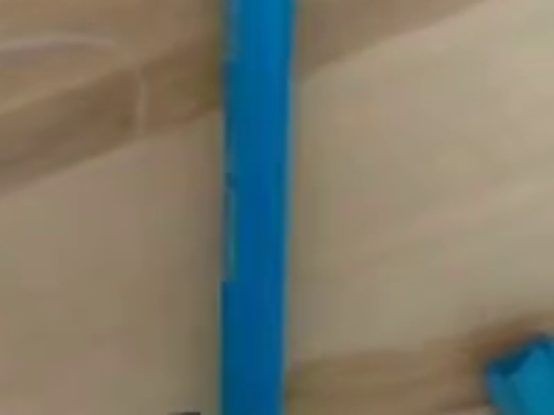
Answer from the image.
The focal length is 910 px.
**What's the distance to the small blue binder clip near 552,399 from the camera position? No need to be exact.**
11 cm

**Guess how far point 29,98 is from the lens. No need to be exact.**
11 cm

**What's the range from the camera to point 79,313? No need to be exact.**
11 cm

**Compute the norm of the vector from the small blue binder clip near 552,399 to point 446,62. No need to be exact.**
4 cm

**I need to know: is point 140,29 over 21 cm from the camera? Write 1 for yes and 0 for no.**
0

